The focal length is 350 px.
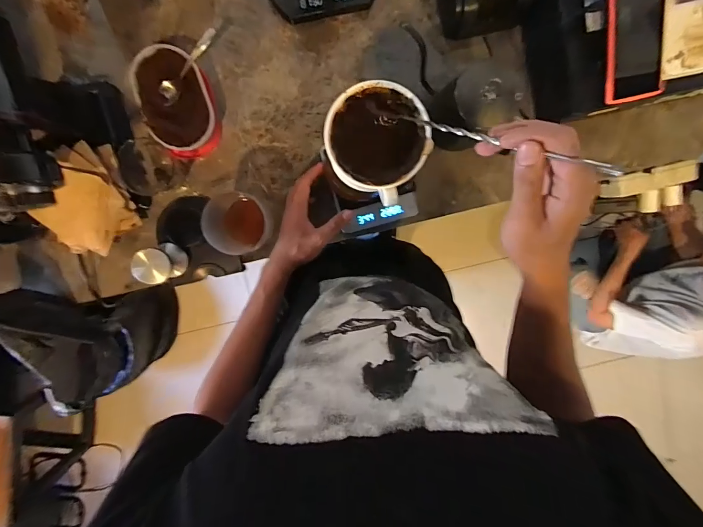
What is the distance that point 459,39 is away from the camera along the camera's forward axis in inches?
22.50

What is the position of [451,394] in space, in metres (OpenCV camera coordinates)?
(0.074, 0.097, 0.261)

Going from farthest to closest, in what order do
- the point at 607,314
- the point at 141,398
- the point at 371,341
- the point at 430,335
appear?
the point at 141,398 > the point at 607,314 > the point at 430,335 > the point at 371,341

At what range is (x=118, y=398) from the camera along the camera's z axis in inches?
59.38

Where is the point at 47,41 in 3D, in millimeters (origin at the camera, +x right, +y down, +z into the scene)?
(-452, -330, 523)

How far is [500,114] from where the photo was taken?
0.457m

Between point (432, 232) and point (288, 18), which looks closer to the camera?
point (288, 18)

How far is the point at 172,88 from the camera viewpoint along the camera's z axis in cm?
53.7

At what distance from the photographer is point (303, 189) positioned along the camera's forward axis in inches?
20.84

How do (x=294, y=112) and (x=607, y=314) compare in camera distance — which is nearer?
(x=294, y=112)

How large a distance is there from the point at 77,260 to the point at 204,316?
1.096 m

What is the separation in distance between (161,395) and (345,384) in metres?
1.611

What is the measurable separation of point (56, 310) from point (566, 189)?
0.723 meters

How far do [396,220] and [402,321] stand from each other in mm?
252

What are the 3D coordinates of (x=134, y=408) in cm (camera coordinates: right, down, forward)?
(-93.9, 62.9, 152.3)

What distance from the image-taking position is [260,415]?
26.1cm

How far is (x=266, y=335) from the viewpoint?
497 millimetres

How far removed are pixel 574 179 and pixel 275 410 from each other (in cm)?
28.1

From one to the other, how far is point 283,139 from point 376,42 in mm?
214

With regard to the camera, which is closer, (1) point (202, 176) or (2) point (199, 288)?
(1) point (202, 176)

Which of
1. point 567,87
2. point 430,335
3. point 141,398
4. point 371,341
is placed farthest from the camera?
point 141,398

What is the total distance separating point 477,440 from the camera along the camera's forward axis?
0.389 metres

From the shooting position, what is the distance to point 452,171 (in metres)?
0.601
